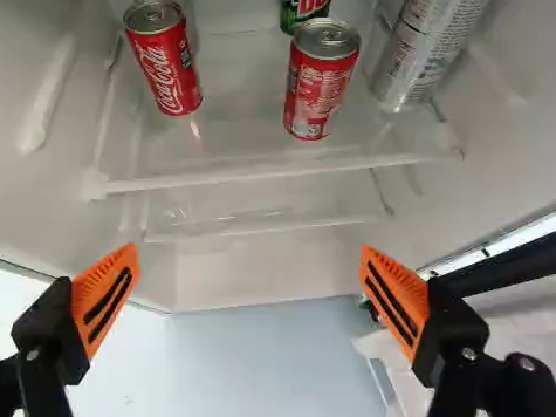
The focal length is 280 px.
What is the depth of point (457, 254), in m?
0.32
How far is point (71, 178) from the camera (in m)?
0.27
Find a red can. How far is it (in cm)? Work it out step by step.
Position in the image: (156, 22)
Edges: (140, 64), (190, 51)
Span in pixels = sqrt((190 - 140)^2 + (64 - 51)^2) = 52 px
Actual span ≈ 5.0 cm
Distance = focal length * actual span / span in pixels = 280 * 5.0 / 52 = 26.9 cm
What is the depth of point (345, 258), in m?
0.62
